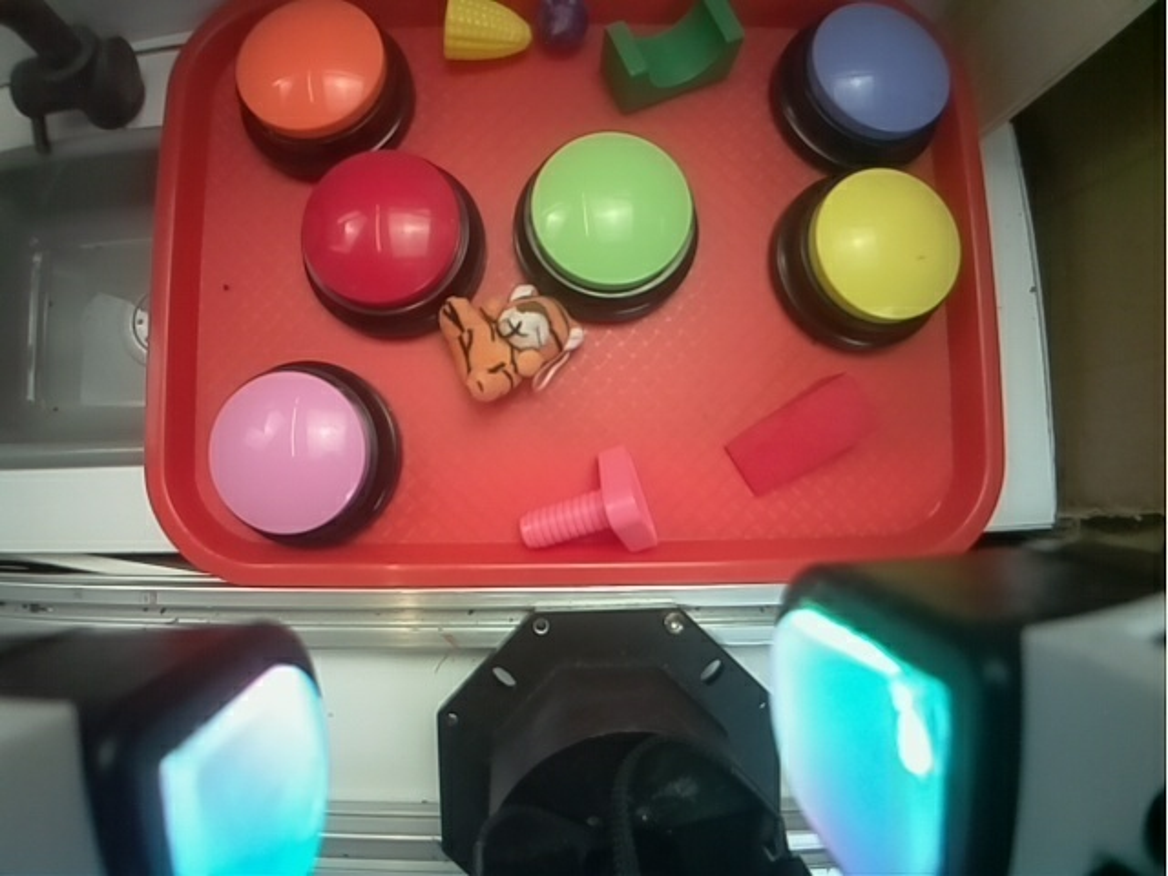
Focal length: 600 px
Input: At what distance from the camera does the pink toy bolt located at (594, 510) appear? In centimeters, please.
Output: Around 26.1 centimeters.
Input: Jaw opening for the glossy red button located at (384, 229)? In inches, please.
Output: Somewhere near 2.9 inches.
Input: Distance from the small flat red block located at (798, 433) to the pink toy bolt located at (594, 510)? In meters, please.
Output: I'd say 0.104 meters.
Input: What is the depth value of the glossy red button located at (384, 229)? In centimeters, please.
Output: Estimated at 25.4 centimeters.
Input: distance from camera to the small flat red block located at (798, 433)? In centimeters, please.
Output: Somewhere near 27.9 centimeters.
